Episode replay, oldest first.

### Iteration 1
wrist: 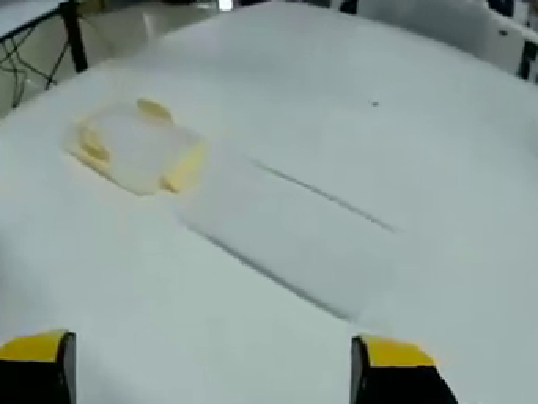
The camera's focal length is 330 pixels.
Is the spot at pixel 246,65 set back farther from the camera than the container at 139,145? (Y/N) Y.
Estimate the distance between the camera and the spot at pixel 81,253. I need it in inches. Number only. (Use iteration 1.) 9.9

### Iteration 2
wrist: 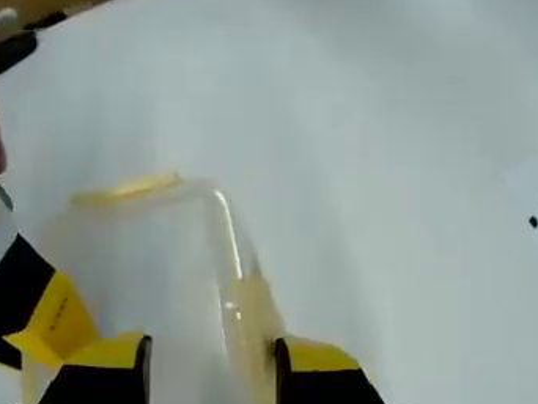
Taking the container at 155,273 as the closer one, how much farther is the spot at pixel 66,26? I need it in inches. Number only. 7.3
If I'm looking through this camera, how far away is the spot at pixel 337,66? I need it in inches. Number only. 11.4
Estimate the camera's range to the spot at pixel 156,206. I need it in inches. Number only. 9.1

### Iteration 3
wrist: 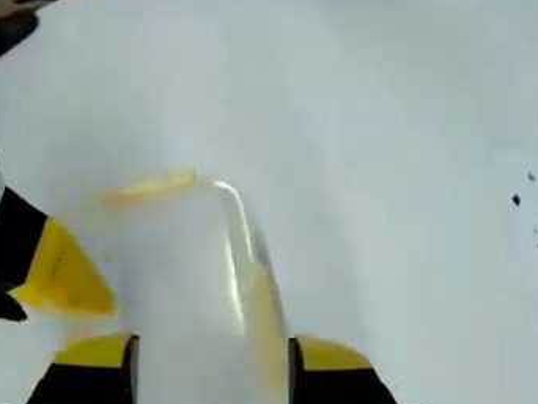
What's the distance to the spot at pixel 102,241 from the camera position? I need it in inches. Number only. 9.6
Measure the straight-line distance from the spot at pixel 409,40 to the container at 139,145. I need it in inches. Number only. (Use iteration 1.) 30.7

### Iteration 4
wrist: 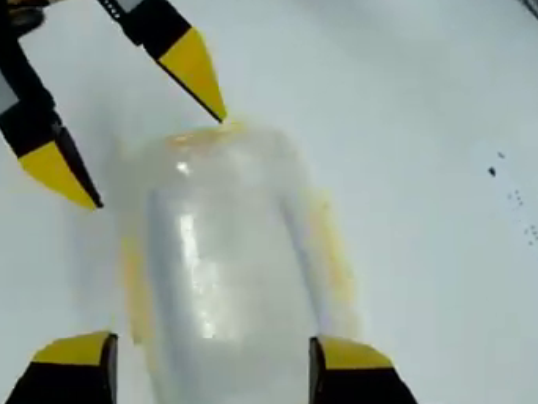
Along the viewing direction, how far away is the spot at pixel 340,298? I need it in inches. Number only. 9.2
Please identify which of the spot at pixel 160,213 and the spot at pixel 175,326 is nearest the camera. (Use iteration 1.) spot at pixel 175,326
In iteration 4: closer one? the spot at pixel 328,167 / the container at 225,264 container at 225,264
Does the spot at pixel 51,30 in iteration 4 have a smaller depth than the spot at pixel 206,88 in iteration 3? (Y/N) N.
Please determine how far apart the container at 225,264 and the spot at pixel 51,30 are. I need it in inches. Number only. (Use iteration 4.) 16.6
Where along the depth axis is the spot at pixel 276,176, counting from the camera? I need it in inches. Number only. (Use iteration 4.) 10.8
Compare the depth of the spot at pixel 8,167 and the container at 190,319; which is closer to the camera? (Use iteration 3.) container at 190,319
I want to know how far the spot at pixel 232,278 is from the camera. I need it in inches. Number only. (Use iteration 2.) 8.0
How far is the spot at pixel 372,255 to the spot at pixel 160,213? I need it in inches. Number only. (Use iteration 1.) 7.6
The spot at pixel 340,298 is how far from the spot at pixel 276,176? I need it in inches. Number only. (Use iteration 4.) 4.3
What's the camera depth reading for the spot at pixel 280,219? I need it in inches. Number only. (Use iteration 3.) 9.6
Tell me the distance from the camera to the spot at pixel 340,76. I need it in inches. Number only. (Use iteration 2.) 11.1
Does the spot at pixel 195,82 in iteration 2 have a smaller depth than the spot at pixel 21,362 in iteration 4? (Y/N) N.
